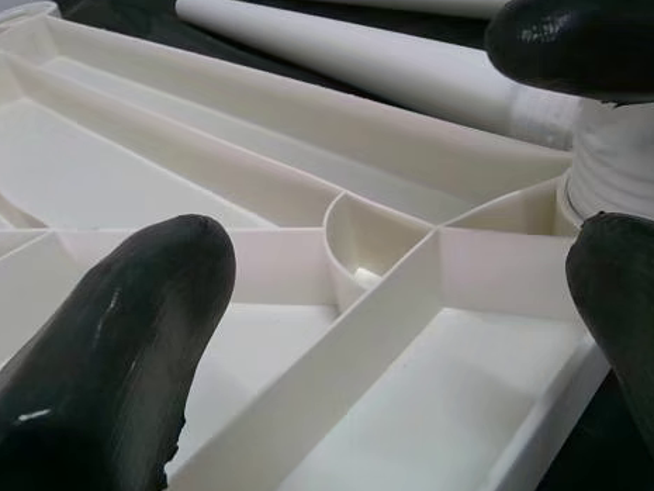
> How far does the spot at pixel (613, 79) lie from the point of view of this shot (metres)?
About 0.090 metres.
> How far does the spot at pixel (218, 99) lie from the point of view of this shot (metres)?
About 0.291 metres.
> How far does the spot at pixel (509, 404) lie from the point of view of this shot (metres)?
About 0.141 metres.
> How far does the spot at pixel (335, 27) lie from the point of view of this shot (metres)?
About 0.305 metres.
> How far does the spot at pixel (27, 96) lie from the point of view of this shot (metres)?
About 0.345 metres.
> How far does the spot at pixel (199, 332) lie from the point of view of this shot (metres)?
About 0.087 metres.
